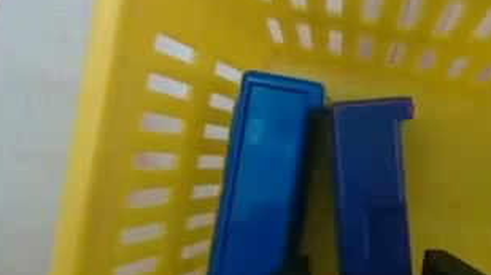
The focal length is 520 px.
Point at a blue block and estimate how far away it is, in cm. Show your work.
Position in the image: (375, 266)
Endpoints: (338, 259), (408, 254)
Apparent size = sqrt((408 - 338)^2 + (259 - 254)^2) = 70 px
True size ≈ 1.3 cm
Depth = focal length * true size / apparent size = 520 * 1.3 / 70 = 9.7 cm
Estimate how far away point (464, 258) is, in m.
0.134
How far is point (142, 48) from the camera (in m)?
0.086
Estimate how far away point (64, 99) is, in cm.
13.9
